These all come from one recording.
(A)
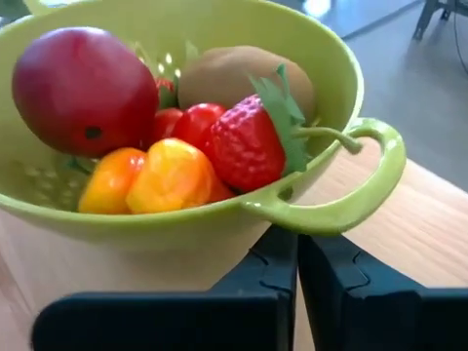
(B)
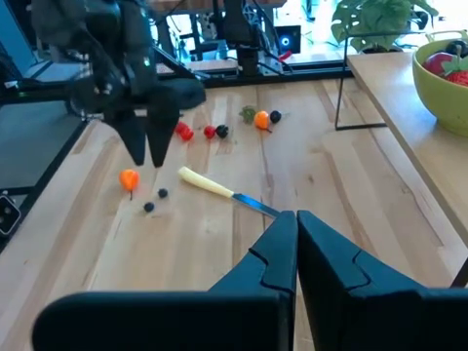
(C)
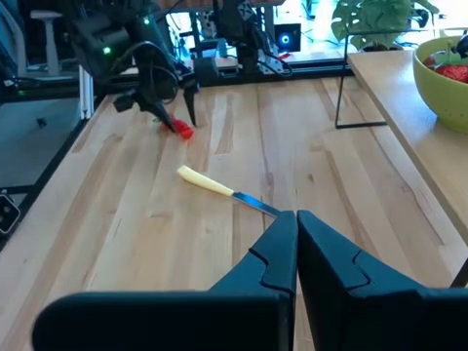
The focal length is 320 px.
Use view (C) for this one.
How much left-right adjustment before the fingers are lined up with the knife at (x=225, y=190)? 8.1 cm to the left, approximately.
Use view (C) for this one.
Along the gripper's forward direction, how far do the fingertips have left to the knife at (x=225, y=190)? Approximately 35.5 cm.
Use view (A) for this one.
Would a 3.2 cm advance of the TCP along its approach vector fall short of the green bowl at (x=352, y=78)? Yes
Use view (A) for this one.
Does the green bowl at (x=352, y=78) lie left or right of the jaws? Looks like right.
